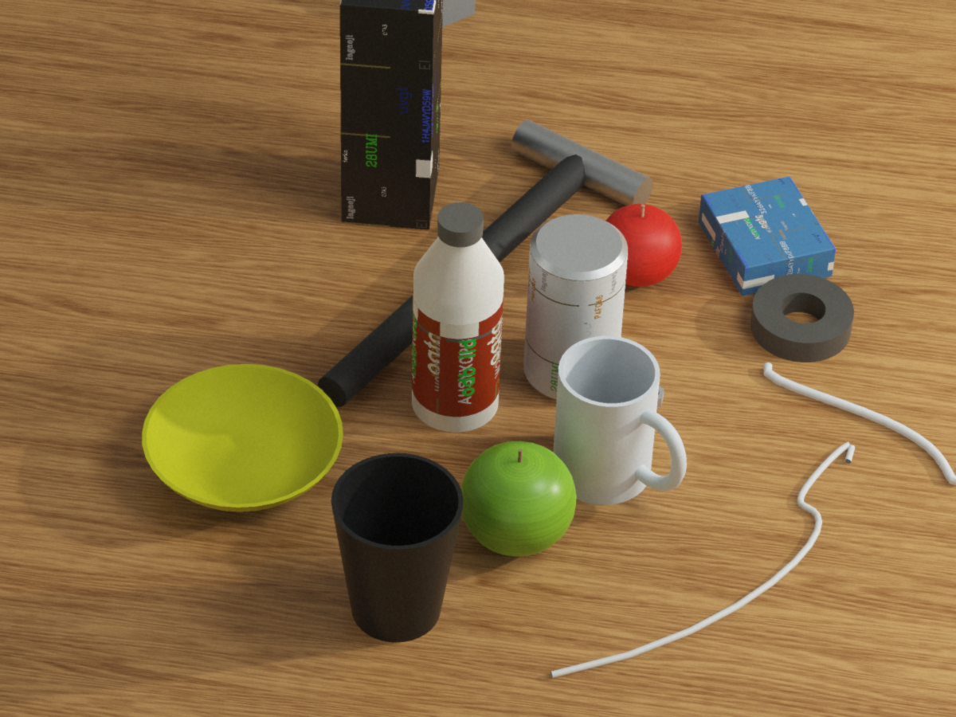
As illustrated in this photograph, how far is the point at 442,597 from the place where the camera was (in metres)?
1.917

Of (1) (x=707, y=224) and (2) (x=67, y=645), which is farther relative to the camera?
(1) (x=707, y=224)

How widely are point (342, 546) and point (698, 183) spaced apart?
518 millimetres

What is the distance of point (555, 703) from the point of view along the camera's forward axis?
1889 millimetres

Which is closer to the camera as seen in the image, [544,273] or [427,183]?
[544,273]

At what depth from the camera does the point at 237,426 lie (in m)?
2.051

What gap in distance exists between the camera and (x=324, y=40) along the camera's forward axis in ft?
7.760

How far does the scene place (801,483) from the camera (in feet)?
6.666

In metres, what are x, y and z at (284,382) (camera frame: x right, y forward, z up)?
(-0.133, 2.053, -0.016)

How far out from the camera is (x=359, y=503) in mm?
1909

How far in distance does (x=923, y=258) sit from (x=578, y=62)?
0.332m

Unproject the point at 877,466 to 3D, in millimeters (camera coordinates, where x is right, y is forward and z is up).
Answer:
(272, 2045, -74)

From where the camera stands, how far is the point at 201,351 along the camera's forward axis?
6.918 ft

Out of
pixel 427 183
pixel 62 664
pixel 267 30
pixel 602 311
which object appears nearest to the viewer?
pixel 62 664

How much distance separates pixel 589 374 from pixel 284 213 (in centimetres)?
32.0

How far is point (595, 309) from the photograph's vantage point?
6.624 feet

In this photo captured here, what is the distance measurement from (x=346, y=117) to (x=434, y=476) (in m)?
0.351

